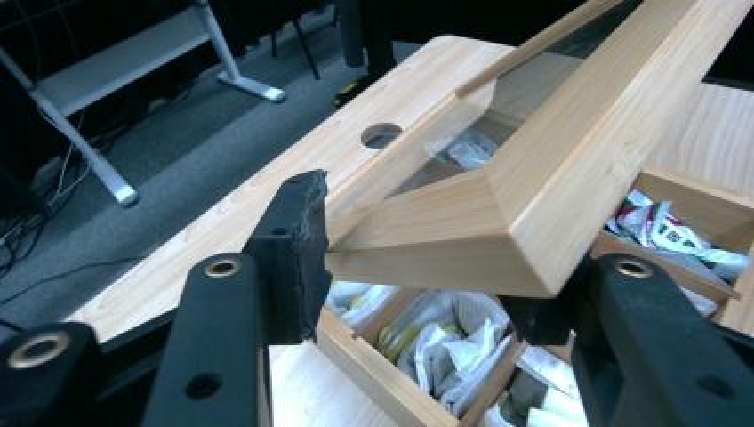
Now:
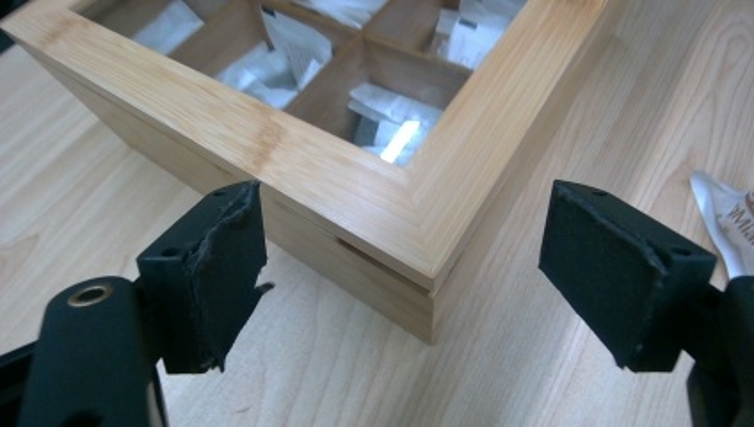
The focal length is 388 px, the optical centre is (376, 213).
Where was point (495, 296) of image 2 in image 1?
out of view
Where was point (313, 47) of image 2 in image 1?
[489, 309]
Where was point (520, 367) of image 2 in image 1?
out of view
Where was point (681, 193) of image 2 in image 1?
out of view
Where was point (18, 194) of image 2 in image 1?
hidden
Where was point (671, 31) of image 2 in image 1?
out of view
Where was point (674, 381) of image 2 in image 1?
out of view
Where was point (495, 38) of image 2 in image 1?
hidden
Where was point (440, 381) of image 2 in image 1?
out of view
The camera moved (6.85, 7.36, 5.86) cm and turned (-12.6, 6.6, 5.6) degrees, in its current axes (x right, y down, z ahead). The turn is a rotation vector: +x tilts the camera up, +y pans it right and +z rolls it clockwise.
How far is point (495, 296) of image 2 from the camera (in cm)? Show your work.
Match in image 1: out of view, so can't triangulate
Estimated depth ~ 17.7 cm
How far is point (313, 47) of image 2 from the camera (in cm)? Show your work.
Match in image 1: (489, 309)
Lens distortion: small
With the camera's turn undone = (489, 309) rotated by (12.6, -6.6, -5.6) degrees = (444, 212)
Parallax in y = 212 - 47 = 165 px
Pixels from centre = 212 - 213 = -1 px
Depth = (focal length * move down - pixels from centre * move ahead) / parallax = (388 * 7.36 - (-1) * 5.86) / 165 = (2855.68 - (-5.86)) / 165 = 2861.54 / 165 = 17.3 cm
